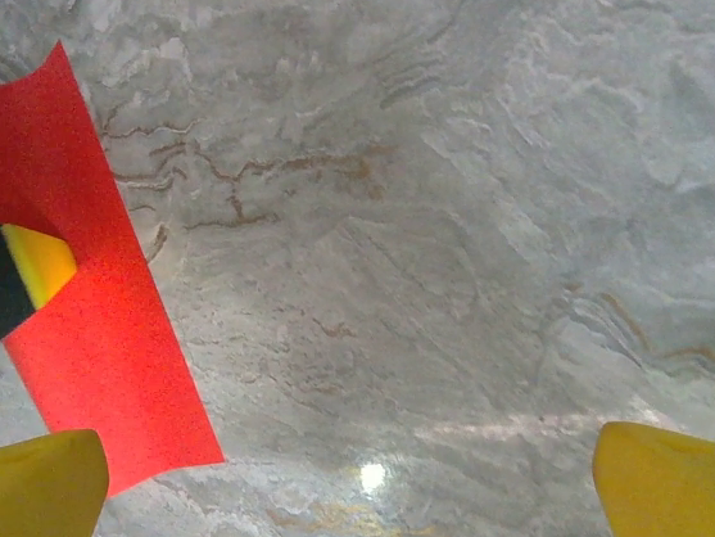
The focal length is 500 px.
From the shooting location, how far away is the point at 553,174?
10.8cm

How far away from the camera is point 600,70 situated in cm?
9.9

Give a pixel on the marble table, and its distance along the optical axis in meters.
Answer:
(372, 475), 0.158 meters

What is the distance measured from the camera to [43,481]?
0.076 metres

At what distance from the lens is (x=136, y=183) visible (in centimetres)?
19.6

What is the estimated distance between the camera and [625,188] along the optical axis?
3.98 inches

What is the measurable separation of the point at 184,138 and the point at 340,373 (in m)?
0.098

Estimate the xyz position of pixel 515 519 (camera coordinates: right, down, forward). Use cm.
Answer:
(4.1, 6.6, 13.2)

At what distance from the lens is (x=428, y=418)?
0.141 meters

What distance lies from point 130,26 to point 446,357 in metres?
0.160

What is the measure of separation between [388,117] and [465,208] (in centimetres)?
3.1

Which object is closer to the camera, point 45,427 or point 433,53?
point 433,53

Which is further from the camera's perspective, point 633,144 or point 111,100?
point 111,100

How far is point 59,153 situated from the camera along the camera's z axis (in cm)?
21.6

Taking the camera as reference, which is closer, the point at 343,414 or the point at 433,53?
the point at 433,53

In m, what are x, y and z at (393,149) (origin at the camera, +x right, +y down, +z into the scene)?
(0.009, -0.031, 0.129)

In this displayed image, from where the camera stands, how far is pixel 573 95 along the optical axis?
0.337ft

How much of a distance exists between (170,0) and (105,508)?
0.267m
